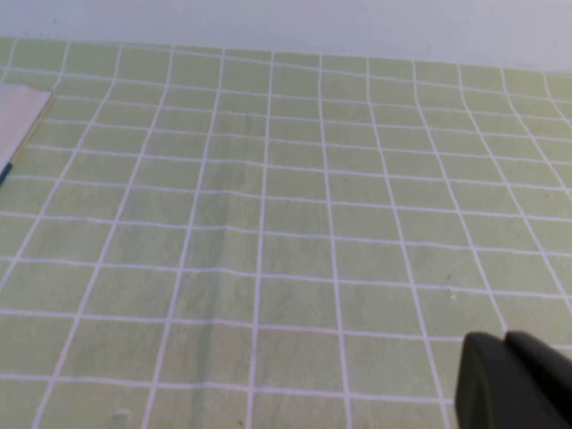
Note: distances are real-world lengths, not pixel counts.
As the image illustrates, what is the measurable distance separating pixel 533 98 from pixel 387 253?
1.028ft

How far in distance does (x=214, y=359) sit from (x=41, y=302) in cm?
10.5

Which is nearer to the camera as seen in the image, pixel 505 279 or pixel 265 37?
pixel 505 279

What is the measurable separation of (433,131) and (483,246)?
15.2cm

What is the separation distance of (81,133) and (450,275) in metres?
0.303

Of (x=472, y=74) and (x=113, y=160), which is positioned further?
(x=472, y=74)

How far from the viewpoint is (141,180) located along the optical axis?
401 millimetres

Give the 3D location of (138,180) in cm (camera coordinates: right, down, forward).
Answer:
(-10.8, -3.4, 40.1)

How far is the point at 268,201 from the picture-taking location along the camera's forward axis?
399 millimetres

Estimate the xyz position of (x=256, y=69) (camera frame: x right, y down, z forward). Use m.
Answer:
(-0.028, -0.159, 0.549)

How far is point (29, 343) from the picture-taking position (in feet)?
0.942

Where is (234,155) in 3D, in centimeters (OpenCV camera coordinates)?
(-4.1, -5.7, 43.8)

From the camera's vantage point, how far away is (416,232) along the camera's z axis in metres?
0.391

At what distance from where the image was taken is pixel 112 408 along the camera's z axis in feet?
0.870

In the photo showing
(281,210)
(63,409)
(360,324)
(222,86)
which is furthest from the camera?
(222,86)

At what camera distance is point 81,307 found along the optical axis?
0.308m

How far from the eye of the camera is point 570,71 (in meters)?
0.610

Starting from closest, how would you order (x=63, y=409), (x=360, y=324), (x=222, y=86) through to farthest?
1. (x=63, y=409)
2. (x=360, y=324)
3. (x=222, y=86)

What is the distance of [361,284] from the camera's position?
0.346m

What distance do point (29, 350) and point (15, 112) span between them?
0.239 metres

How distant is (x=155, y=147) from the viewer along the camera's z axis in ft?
1.426

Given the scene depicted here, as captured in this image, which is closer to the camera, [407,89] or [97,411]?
[97,411]

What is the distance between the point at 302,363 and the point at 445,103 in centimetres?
35.1
